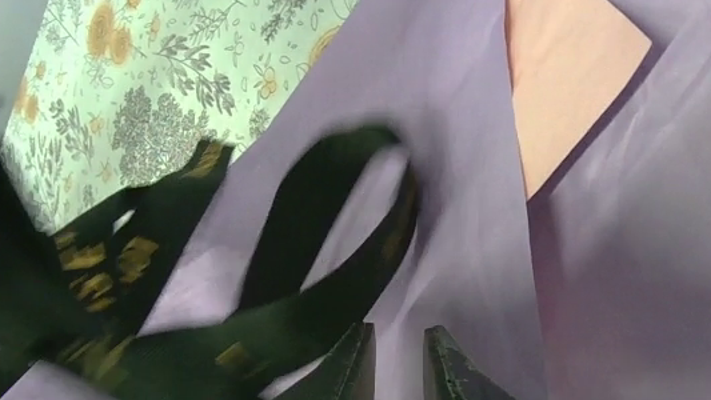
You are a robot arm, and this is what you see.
The approach depth from the fingertips to the paper at column 578, row 46 is about 51 mm.
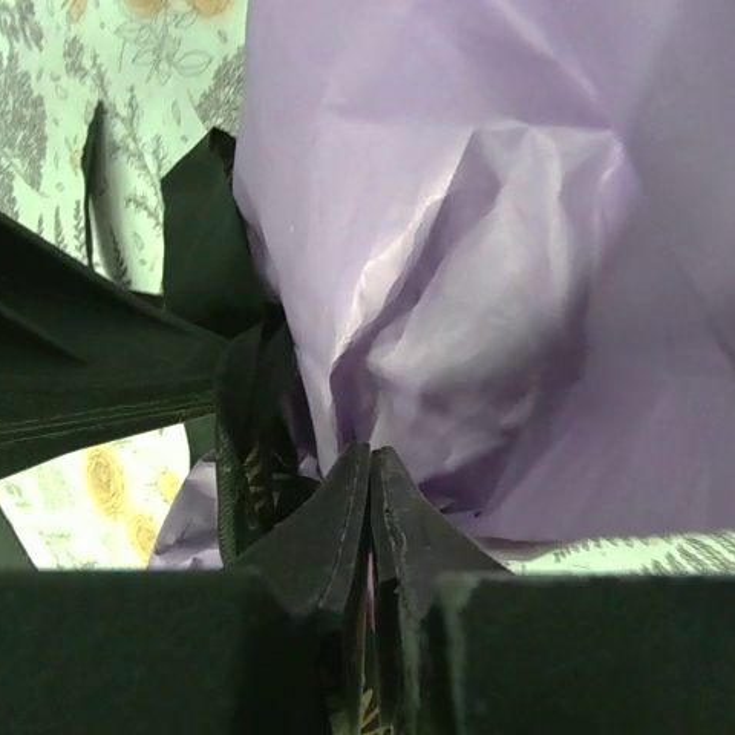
The approach depth from the fingertips to the lilac paper at column 718, row 228 is about 31 mm.
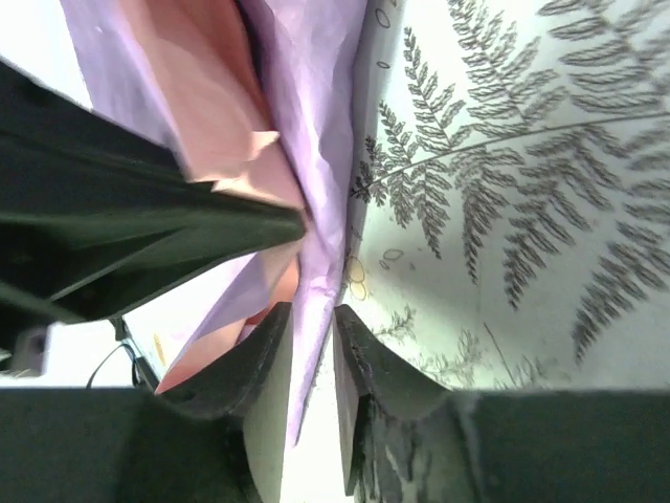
The approach depth from the fingertips to the lilac paper at column 309, row 30 is about 40 mm.
